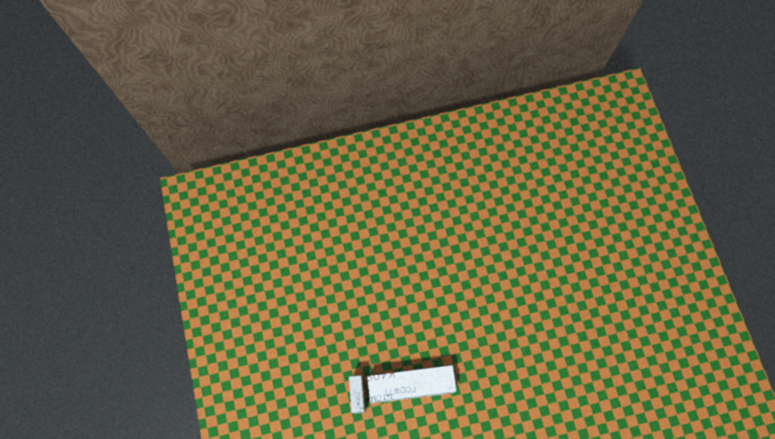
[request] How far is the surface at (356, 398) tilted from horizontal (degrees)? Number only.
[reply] 1
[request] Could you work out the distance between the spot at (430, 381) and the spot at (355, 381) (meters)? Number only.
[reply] 0.11
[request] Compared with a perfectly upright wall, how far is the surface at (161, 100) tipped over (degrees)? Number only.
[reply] 0
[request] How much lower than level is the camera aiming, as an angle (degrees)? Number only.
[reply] 72
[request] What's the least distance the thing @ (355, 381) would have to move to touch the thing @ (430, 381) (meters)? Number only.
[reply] 0.01
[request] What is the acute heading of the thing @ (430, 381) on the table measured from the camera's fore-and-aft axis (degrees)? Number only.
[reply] 83
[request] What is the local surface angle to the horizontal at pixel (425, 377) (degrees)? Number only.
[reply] 0
